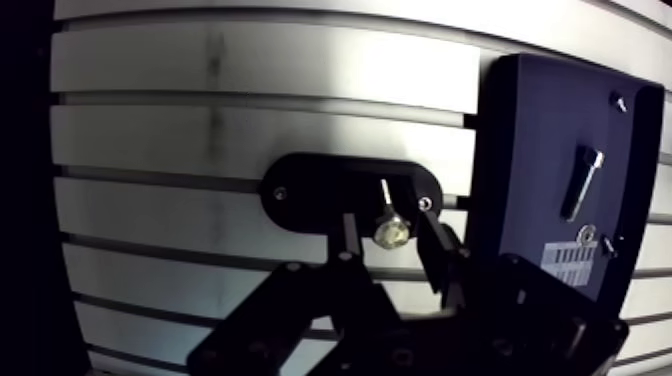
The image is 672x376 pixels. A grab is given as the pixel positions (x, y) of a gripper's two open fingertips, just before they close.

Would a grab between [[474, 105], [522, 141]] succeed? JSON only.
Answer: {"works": true}

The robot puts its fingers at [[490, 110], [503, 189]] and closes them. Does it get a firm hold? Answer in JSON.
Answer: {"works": false, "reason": "too_narrow"}

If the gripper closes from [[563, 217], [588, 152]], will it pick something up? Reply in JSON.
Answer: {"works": false, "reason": "finger_hits_object"}

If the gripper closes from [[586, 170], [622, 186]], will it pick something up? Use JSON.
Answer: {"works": false, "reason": "finger_hits_object"}

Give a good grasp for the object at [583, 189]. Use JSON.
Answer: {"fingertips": [[562, 178], [592, 189]]}

